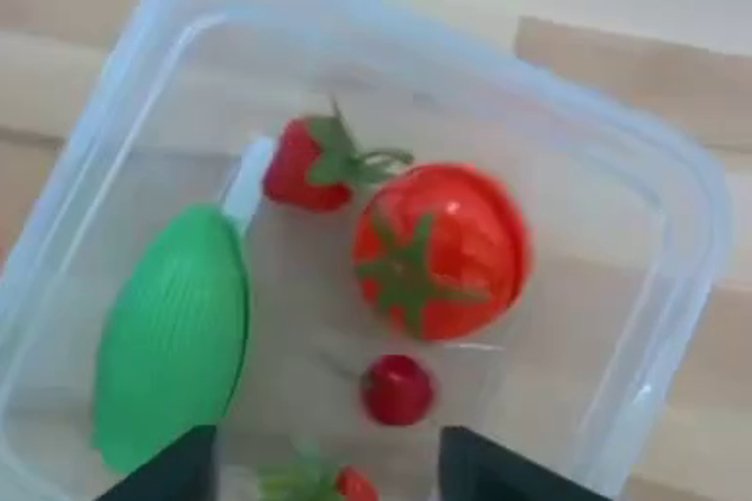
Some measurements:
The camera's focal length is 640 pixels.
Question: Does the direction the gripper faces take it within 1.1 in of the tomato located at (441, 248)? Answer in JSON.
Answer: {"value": false}

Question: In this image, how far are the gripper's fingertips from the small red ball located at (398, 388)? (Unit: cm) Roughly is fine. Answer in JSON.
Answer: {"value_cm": 12}

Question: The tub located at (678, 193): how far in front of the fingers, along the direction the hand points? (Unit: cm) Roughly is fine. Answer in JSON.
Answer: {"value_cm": 14}

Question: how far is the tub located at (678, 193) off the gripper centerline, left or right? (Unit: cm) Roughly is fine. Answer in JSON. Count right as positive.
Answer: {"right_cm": 13}

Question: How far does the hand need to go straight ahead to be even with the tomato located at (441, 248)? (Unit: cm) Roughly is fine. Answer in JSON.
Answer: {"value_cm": 9}

